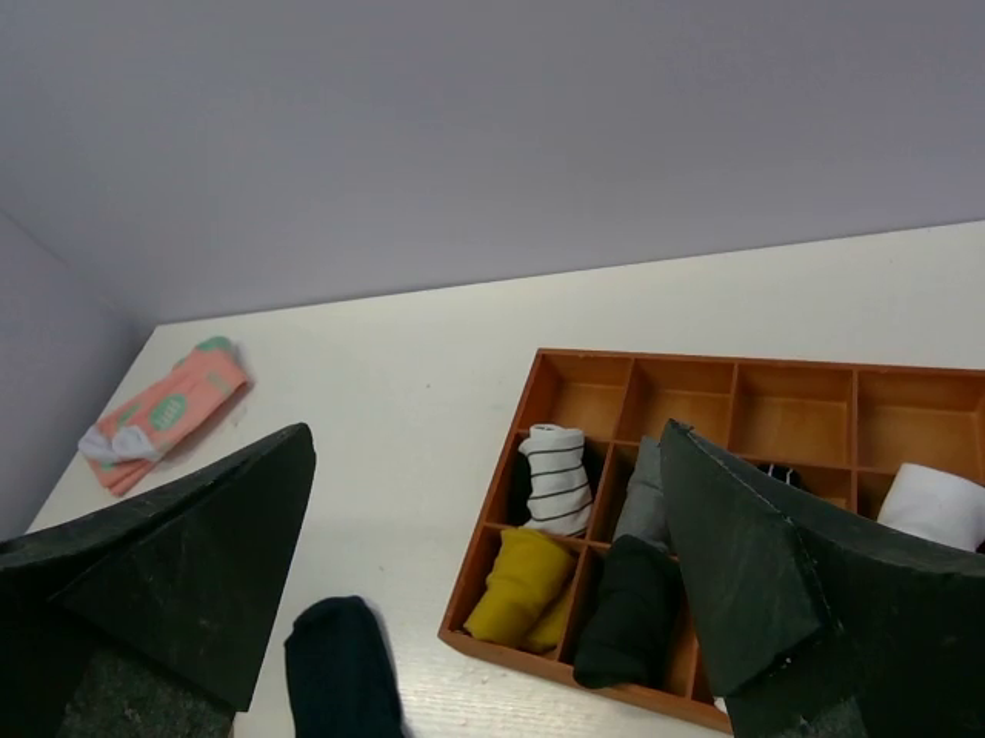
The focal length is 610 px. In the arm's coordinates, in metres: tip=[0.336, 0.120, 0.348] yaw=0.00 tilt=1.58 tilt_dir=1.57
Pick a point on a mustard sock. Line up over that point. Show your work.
Mustard sock: at (531, 568)
Where the gripper would land: (662, 696)
Gap right in the image: about -0.079 m
Gap up in the image: about 0.088 m
Image right, in the arm's axes = (cos(yaw), sin(yaw)) = (cos(0.00), sin(0.00)) = (1.000, 0.000)
Image up, in the arm's axes = (-sin(yaw), cos(yaw)) = (0.000, 1.000)
Move = gap right * image right + gap up * image up = -0.079 * (1.000, 0.000) + 0.088 * (0.000, 1.000) = (-0.079, 0.088) m
Target = tip + move = (0.336, 0.120) + (-0.079, 0.088) = (0.257, 0.208) m
Length of the move = sqrt((-0.079)^2 + 0.088^2) = 0.118 m
Lined up before the move (within 0.02 m)? 0.118 >= 0.02, so no
